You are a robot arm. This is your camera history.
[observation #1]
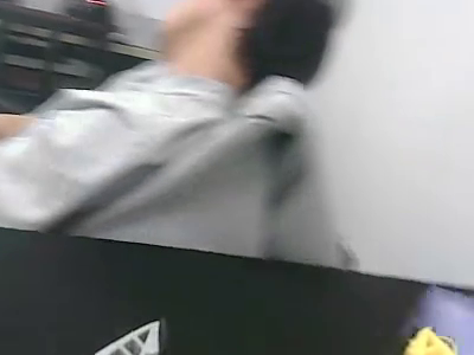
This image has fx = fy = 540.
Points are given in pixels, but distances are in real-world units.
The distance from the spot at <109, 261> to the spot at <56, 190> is 5.5 inches.
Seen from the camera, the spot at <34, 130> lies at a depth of 24.7 inches.
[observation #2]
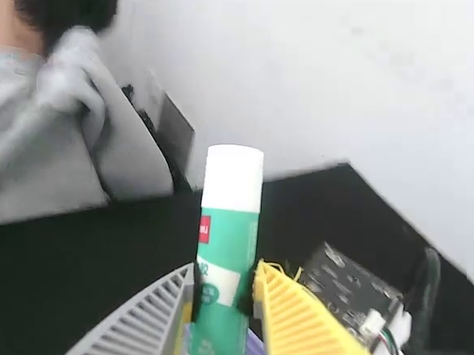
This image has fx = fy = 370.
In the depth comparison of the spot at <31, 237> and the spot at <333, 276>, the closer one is the spot at <31, 237>.
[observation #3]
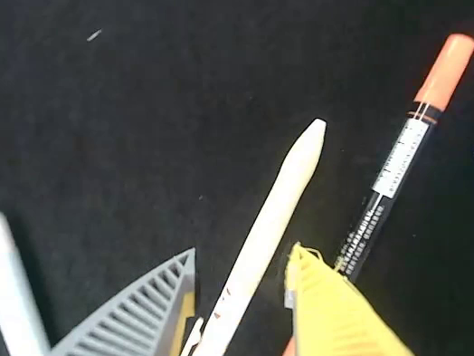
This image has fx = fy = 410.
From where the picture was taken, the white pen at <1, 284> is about 5.7 inches away.
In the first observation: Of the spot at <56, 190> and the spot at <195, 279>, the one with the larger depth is the spot at <56, 190>.
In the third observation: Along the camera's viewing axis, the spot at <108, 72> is 5.6 inches out.
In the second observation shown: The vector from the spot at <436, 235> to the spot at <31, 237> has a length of 25.2 inches.
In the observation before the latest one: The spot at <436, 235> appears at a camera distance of 25.9 inches.
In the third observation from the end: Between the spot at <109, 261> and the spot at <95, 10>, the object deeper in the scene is the spot at <95, 10>.
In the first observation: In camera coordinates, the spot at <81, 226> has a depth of 23.6 inches.
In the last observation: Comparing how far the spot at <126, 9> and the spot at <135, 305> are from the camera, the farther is the spot at <126, 9>.
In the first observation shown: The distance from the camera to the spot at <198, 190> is 24.7 inches.
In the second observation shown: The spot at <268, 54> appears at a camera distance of 34.8 inches.
